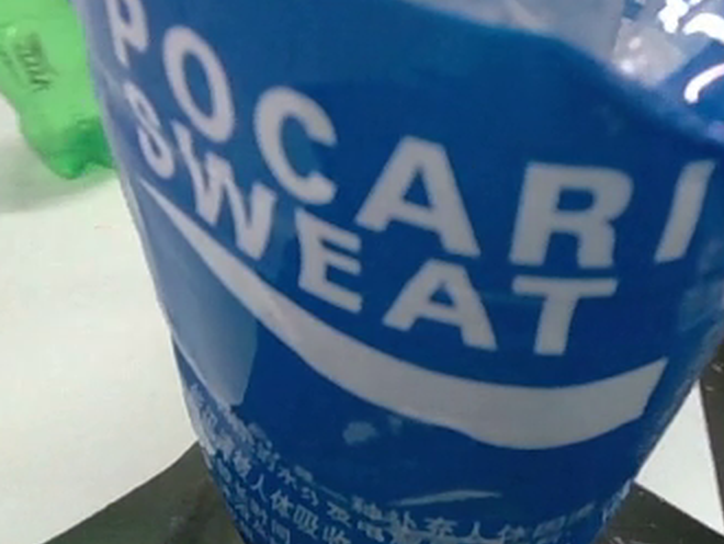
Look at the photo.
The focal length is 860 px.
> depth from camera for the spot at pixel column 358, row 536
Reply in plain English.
It's roughly 78 mm from the lens.
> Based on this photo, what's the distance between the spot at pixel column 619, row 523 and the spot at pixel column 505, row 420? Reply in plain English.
Estimated: 35 mm.
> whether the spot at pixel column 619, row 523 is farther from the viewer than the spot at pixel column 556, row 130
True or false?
true
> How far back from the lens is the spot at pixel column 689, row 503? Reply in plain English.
It's about 315 mm away.
